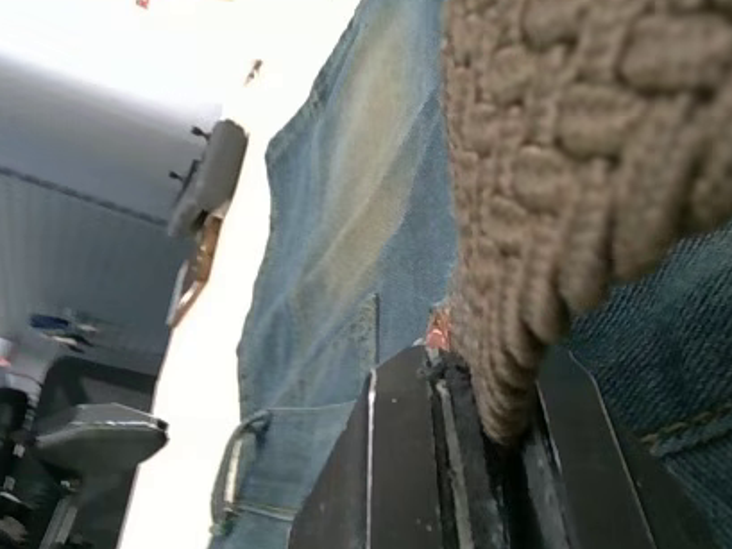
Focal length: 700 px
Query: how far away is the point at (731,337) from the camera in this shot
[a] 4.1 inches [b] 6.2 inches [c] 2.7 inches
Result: [a] 4.1 inches
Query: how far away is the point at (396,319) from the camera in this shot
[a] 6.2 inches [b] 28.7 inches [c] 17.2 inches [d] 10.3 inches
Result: [d] 10.3 inches
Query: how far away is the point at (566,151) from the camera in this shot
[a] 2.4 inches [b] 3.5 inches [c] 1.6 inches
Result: [a] 2.4 inches
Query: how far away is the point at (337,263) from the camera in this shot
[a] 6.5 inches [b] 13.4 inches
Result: [b] 13.4 inches
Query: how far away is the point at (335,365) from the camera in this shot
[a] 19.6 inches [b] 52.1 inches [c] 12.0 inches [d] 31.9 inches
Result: [c] 12.0 inches
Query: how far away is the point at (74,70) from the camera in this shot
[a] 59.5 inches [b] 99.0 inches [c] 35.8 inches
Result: [c] 35.8 inches
